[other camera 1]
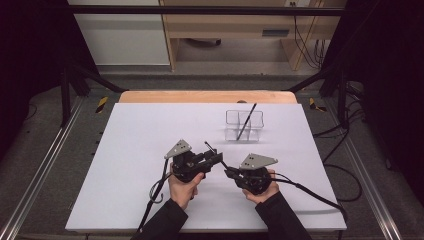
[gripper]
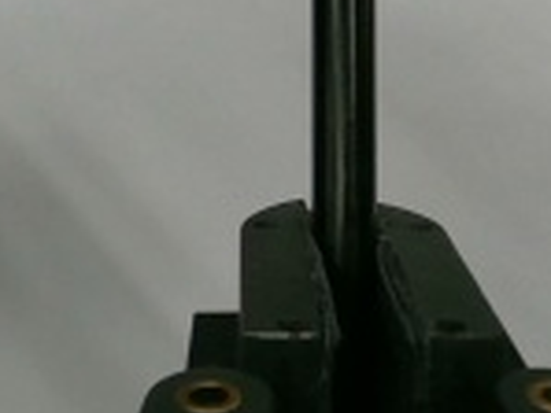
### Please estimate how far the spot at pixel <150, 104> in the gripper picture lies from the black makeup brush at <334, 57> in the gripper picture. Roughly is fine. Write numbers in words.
one hundred seventy-eight millimetres

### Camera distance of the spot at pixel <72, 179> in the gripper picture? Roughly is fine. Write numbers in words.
two hundred thirty-one millimetres

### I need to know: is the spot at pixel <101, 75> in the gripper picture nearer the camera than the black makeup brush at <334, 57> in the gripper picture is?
no

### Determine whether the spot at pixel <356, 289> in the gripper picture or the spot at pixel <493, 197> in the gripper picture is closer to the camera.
the spot at pixel <356, 289> in the gripper picture

